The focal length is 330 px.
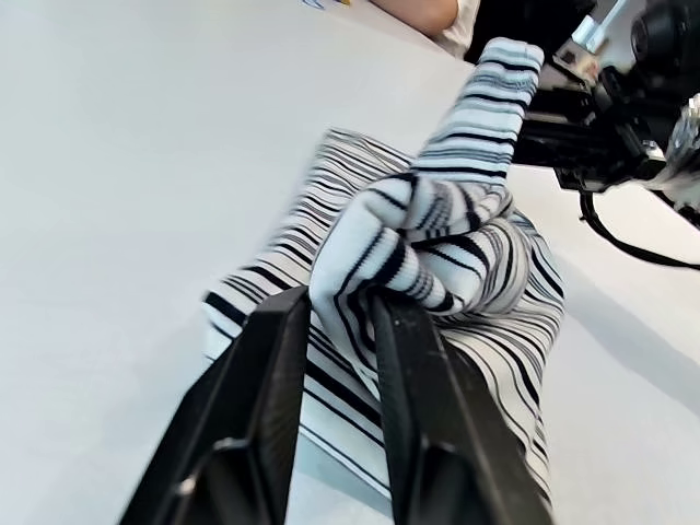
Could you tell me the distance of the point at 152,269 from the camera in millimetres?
149

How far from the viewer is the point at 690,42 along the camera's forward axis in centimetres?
16.8

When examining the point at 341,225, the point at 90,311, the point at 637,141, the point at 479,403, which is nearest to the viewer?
the point at 479,403

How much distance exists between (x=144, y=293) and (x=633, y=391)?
304 mm

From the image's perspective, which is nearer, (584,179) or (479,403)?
(479,403)

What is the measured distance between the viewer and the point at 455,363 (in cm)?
6.5

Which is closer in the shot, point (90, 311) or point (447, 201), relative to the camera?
point (447, 201)

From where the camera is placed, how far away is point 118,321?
0.435 ft

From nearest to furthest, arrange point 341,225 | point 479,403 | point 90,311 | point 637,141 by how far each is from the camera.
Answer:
1. point 479,403
2. point 341,225
3. point 90,311
4. point 637,141

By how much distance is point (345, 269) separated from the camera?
8.1 centimetres

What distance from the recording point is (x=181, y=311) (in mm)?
142

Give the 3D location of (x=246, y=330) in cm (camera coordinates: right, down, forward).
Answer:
(-2.3, 1.1, 7.1)

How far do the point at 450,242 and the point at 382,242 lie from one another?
31 mm

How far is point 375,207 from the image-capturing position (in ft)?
0.267

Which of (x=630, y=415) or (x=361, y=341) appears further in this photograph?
(x=630, y=415)

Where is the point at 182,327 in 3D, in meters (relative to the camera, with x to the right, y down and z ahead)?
(-0.071, 0.020, 0.139)

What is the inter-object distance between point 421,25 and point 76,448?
98.4 cm

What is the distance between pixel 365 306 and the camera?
0.087 metres

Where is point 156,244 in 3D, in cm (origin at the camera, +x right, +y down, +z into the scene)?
(-9.2, -1.7, 15.7)

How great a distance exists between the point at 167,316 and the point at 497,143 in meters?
0.153

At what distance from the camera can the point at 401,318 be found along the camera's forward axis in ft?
0.246

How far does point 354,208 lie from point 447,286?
0.035 metres

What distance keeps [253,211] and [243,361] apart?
14.1 centimetres
